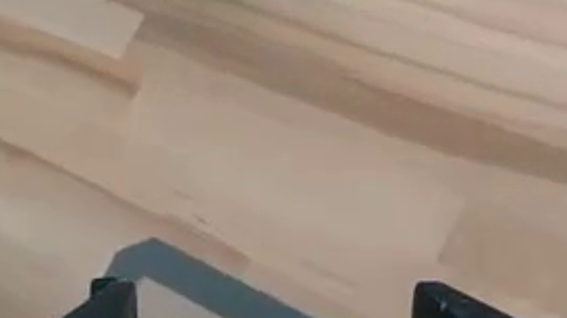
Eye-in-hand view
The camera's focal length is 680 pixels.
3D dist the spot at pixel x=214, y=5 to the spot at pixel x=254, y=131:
10.8 centimeters
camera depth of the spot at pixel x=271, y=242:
43.7 centimeters
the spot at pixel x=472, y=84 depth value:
43.9 centimeters
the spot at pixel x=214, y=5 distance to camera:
50.3 centimeters
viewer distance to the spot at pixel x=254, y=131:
46.4 centimeters
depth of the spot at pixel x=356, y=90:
45.6 centimeters
